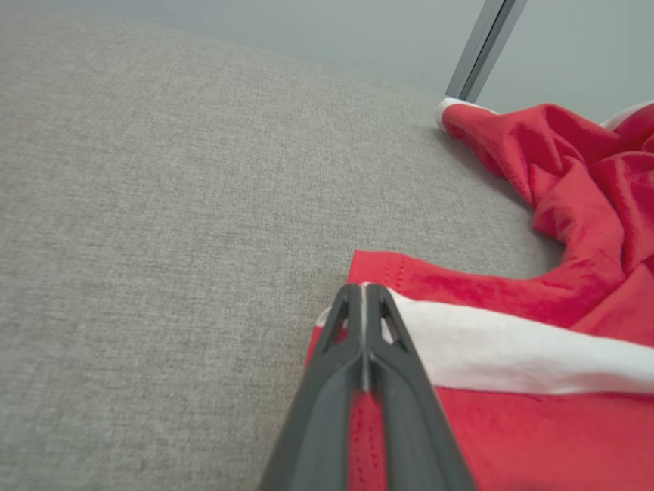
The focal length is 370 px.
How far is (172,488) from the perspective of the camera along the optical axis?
0.297 ft

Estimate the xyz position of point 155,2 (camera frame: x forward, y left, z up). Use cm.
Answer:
(54.4, 23.2, 33.1)

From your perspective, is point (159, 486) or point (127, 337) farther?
point (127, 337)

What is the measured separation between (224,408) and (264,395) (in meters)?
0.011

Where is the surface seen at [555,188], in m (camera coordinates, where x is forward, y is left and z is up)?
(0.186, -0.123, 0.031)

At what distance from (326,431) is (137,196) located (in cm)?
12.7

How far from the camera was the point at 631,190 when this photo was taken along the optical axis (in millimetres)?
178

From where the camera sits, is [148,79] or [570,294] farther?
[148,79]

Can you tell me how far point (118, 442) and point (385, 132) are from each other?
21.0 centimetres

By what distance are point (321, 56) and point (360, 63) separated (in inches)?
2.44

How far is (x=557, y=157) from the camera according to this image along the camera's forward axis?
0.680 feet

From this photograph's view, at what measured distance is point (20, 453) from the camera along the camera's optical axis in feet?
0.297

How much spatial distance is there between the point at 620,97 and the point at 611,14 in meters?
0.160

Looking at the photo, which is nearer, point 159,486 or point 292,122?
point 159,486

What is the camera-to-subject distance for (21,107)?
0.590ft

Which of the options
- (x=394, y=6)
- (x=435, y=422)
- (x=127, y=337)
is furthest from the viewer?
(x=394, y=6)

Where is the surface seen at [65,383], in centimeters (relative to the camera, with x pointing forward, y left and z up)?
(10.2, 6.9, -3.7)

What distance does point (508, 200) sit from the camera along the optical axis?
20.9 cm

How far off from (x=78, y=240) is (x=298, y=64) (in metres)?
0.232

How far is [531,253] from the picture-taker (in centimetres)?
17.9

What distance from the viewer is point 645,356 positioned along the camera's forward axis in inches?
4.23

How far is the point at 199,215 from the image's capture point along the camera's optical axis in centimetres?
15.2

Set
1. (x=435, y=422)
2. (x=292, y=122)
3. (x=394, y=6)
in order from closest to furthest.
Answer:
(x=435, y=422), (x=292, y=122), (x=394, y=6)
